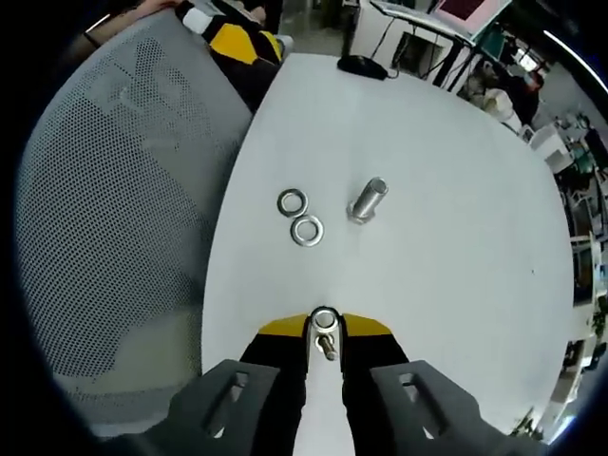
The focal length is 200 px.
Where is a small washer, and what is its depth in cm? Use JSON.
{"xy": [292, 192], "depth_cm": 23.6}
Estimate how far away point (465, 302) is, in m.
0.212
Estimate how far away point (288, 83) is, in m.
0.312
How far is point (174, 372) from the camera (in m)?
0.155
